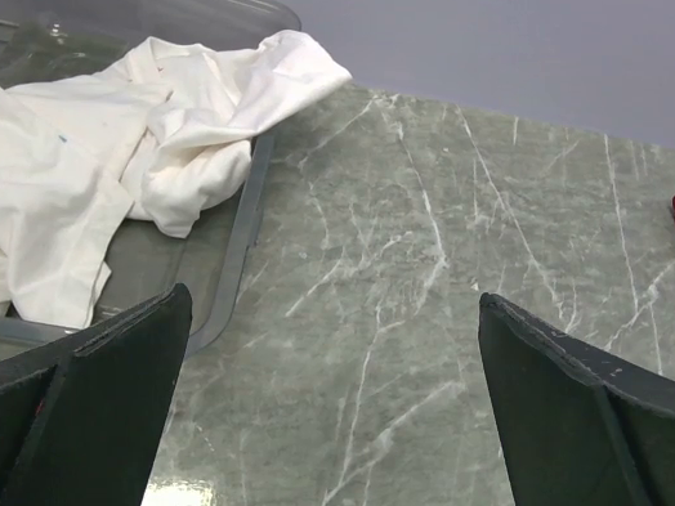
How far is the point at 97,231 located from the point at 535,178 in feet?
1.647

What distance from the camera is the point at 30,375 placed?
83 millimetres

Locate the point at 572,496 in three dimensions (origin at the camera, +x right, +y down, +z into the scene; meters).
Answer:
(0.040, 0.042, 0.085)

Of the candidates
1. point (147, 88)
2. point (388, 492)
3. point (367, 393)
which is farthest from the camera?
point (147, 88)

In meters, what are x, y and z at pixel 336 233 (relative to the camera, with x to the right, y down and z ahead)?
(0.000, -0.019, 0.504)

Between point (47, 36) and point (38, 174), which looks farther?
point (47, 36)

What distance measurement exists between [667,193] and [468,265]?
14.76 inches

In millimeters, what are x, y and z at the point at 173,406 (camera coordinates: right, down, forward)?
(-121, 113, 378)

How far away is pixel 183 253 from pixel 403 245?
8.47 inches

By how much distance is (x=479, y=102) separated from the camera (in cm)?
67.9

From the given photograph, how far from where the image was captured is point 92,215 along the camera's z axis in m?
0.422

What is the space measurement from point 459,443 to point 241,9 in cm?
49.0

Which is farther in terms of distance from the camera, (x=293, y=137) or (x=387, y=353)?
(x=293, y=137)

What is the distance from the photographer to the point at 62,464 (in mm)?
88

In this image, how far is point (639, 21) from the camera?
0.587 m

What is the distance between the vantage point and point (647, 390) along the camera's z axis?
78 millimetres

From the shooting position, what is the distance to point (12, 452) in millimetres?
75

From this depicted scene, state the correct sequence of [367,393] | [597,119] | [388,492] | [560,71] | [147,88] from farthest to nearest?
[597,119] → [560,71] → [147,88] → [367,393] → [388,492]

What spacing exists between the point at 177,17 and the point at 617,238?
58.2cm

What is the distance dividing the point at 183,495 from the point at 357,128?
0.423 m

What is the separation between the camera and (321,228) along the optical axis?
0.503 meters

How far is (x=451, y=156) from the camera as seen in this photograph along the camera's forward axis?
0.613 metres
